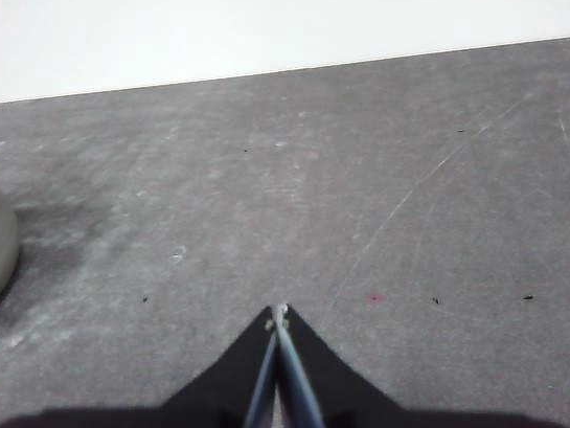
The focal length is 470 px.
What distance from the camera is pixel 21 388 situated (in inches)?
10.88

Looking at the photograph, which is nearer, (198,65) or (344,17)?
(344,17)

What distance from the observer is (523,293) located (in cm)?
28.4

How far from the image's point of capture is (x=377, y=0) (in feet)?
2.26

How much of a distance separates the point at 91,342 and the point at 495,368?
0.24m

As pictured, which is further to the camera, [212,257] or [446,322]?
[212,257]

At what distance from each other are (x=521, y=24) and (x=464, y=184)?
419 millimetres

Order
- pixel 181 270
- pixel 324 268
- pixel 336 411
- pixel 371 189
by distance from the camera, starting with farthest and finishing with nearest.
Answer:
pixel 371 189
pixel 181 270
pixel 324 268
pixel 336 411

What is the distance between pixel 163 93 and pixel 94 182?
0.28m

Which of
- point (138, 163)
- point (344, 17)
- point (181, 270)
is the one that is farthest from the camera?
point (344, 17)

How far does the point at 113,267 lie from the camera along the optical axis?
36.7 centimetres

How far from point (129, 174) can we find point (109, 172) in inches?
1.16

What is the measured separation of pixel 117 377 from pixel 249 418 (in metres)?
0.22

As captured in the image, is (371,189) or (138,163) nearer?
(371,189)

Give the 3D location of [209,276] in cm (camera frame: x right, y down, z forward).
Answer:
(-5.5, 4.6, 34.1)

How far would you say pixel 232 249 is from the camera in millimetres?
366

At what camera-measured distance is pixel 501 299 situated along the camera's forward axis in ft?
0.93

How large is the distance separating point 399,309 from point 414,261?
0.05 meters

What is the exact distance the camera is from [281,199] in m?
0.42

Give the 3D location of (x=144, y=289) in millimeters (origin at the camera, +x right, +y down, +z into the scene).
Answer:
(-102, 55, 339)

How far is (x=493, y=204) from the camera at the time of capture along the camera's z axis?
0.37m

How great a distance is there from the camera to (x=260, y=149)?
1.692 ft

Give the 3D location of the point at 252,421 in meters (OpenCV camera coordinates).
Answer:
(-0.006, 0.038, 0.085)
